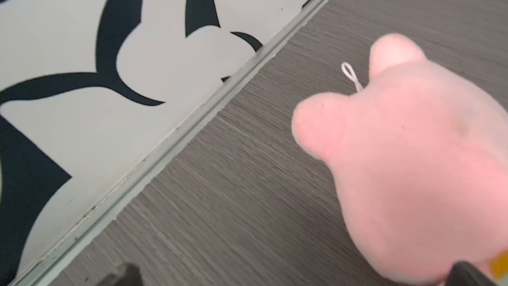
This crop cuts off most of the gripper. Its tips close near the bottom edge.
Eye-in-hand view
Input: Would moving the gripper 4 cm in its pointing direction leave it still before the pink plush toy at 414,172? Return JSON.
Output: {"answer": true}
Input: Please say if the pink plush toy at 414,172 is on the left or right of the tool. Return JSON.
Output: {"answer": "right"}
